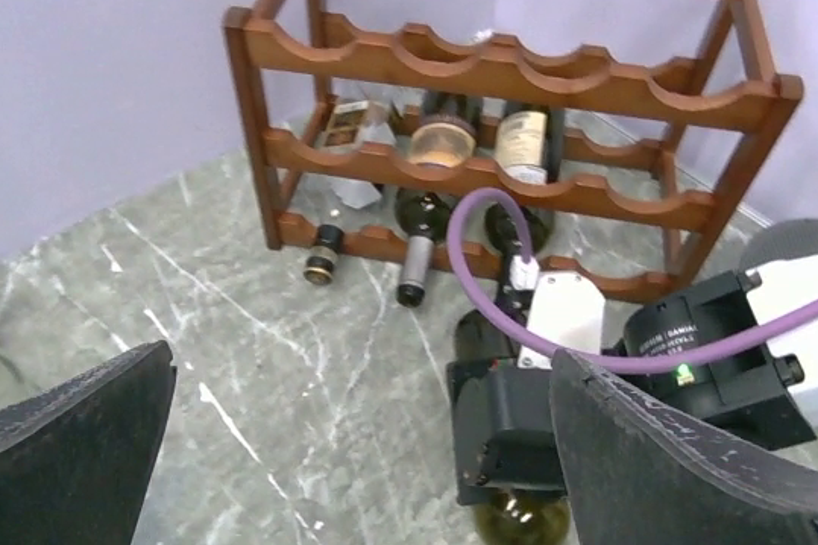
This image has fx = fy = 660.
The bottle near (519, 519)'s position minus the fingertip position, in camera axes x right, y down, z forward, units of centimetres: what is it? (10.3, 15.4, 32.8)
